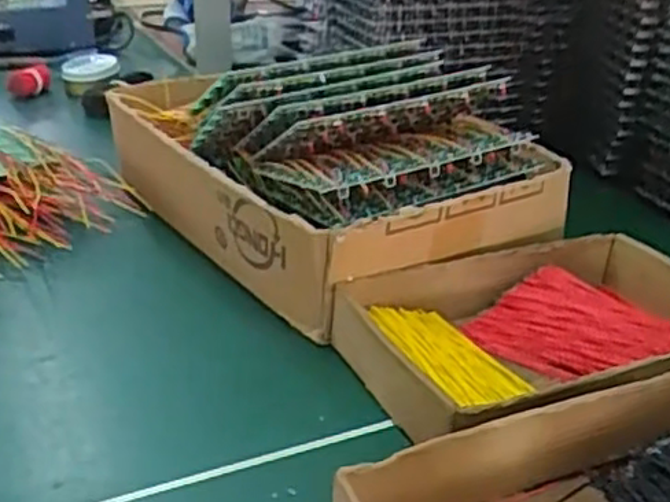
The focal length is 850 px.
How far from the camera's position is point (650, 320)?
52.5 centimetres

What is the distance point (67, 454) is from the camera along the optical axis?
1.470 ft

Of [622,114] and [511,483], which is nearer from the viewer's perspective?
[511,483]

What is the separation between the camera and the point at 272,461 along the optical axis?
445 mm

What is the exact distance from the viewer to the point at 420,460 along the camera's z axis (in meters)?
0.377

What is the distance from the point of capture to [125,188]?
28.88 inches

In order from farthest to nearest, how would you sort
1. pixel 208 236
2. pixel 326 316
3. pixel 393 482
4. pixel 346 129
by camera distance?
1. pixel 208 236
2. pixel 346 129
3. pixel 326 316
4. pixel 393 482

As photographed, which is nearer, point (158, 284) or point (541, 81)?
point (158, 284)

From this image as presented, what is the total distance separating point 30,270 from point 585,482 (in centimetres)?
43.0

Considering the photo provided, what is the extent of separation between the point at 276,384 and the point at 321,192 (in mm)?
123

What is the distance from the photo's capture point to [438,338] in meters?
0.517

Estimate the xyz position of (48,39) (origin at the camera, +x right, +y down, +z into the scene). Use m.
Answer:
(-0.417, -0.309, 1.253)

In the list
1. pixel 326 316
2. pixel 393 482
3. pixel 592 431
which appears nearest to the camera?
pixel 393 482

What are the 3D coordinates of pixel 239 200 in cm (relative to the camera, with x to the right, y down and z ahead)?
(-6.3, -3.3, 56.0)

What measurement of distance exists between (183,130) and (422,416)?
36.5cm

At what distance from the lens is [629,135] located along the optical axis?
2.729 ft

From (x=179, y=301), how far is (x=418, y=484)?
0.897 ft

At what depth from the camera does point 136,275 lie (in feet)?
2.108

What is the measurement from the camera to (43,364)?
1.740 ft

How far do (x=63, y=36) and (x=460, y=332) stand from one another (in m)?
0.924

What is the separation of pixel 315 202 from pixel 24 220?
0.263 meters

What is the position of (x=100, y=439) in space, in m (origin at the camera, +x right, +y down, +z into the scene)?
(-0.126, 0.101, 0.461)

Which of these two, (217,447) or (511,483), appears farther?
(217,447)
